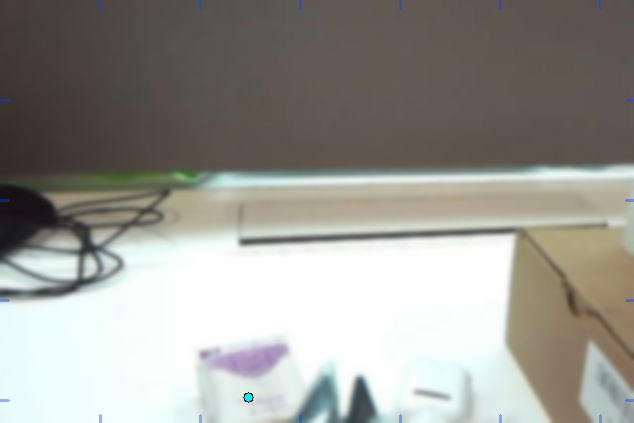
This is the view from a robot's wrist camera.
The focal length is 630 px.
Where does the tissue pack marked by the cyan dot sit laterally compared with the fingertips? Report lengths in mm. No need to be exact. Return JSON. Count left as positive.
{"left_mm": 78}

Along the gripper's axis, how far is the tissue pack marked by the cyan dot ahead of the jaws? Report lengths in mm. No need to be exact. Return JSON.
{"value_mm": 170}

